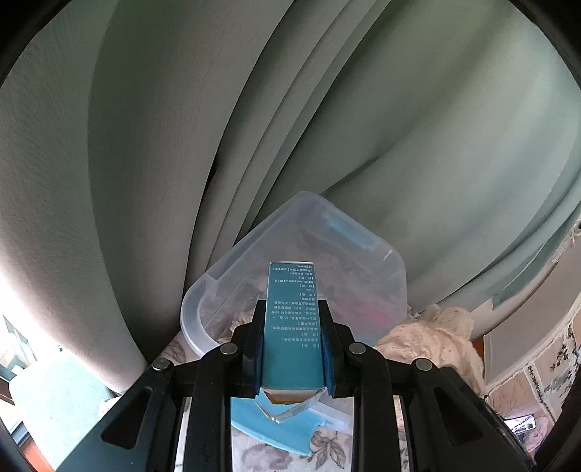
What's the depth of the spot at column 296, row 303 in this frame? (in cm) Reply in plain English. The depth of the spot at column 296, row 303 is 10.2 cm.
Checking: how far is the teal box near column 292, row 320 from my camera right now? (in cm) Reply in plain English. From the lens, the teal box near column 292, row 320 is about 9.5 cm away.
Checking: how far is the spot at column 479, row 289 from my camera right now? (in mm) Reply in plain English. The z-distance from the camera to the spot at column 479, row 289 is 381 mm.
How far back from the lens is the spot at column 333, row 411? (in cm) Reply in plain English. The camera sees the spot at column 333, row 411 at a depth of 13.2 cm.
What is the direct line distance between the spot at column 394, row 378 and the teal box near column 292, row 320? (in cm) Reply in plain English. The real-world distance between the spot at column 394, row 378 and the teal box near column 292, row 320 is approximately 5.0 cm.
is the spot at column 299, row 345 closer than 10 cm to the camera Yes.
